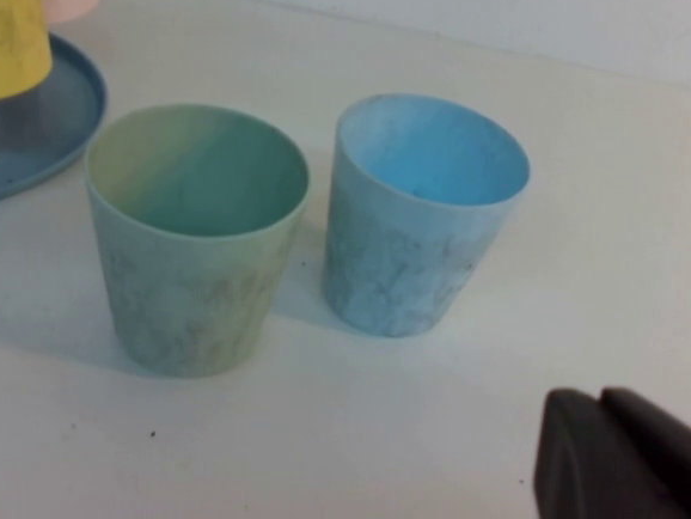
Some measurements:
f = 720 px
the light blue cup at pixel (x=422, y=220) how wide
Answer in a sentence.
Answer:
Measured across, the light blue cup at pixel (x=422, y=220) comes to 7.0 centimetres.
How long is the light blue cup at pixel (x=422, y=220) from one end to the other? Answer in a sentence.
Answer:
The actual length of the light blue cup at pixel (x=422, y=220) is close to 10.6 centimetres.
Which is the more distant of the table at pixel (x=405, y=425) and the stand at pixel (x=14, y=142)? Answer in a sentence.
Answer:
Comparing the table at pixel (x=405, y=425) with the stand at pixel (x=14, y=142), the object at greater depth is the stand.
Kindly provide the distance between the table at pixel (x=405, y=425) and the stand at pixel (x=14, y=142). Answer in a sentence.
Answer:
The distance separating the table at pixel (x=405, y=425) and the stand at pixel (x=14, y=142) is roughly 24.6 centimetres.
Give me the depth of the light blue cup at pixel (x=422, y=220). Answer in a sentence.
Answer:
From the lens, the light blue cup at pixel (x=422, y=220) is about 27.4 centimetres away.
